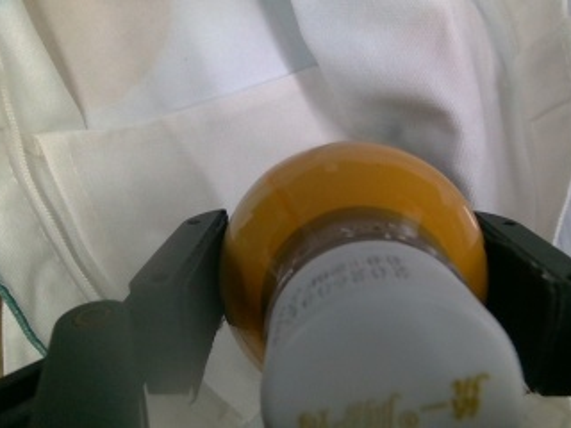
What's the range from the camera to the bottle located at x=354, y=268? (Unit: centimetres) Approximately 5.9 centimetres.
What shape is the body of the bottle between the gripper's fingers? It looks round, with a smoothly curved outline.
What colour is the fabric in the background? White or off-white
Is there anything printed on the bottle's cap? Yes, there is gold-coloured lettering on it, along with some faint grey dotted print.
